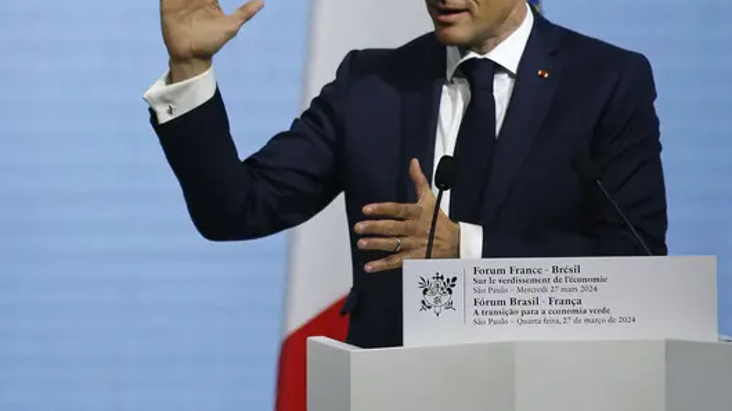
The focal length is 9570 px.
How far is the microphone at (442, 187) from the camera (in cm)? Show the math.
Edge pixels: (445, 154), (430, 258)
Actual span parallel to the image plane ≈ 11.8 cm
Span in the image = √((445 − 430)² + (258 − 154)²) = 105 px
Distance = focal length × actual span / span in the image = 9570 × 11.8 / 105 = 1075.5 cm
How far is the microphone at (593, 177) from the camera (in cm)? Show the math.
Edge pixels: (575, 157), (654, 255)
Actual span parallel to the image plane ≈ 14.4 cm
Span in the image = √((654 − 575)² + (255 − 157)²) = 126 px
Distance = focal length × actual span / span in the image = 9570 × 14.4 / 126 = 1093.7 cm
